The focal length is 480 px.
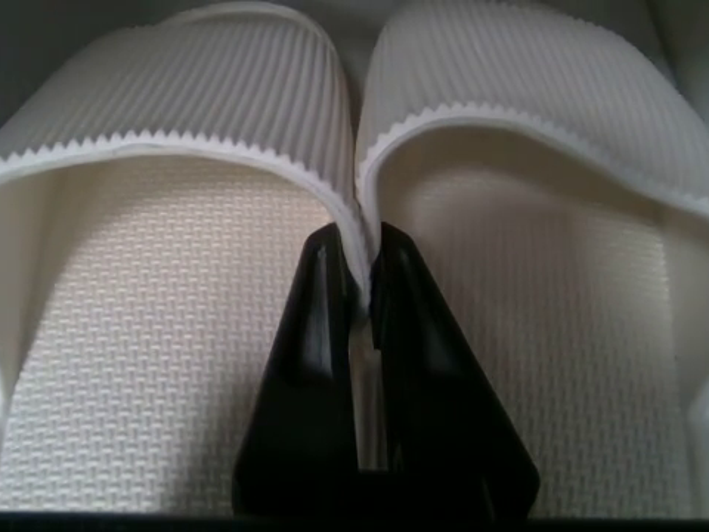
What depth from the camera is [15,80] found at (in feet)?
0.565

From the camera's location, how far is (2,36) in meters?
0.179

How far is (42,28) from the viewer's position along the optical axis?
183 mm

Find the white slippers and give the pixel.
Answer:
(149, 296)

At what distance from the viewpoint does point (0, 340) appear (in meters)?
0.103

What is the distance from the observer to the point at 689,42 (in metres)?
0.195

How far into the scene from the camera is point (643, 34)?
204mm
